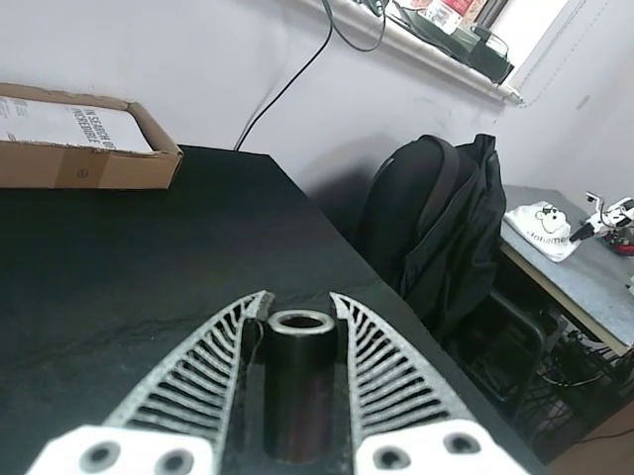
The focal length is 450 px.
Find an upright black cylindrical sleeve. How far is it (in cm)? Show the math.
Location: (300, 380)
Endpoints: (265, 385), (333, 388)
Size in the image = sqrt((333 - 265)**2 + (388 - 385)**2) = 68 px
Physical size ~ 1.8 cm
Depth = focal length * physical size / size in the image = 450 * 1.8 / 68 = 11.9 cm
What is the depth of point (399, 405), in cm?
9.0
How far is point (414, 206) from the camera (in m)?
0.868
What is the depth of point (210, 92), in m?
0.615
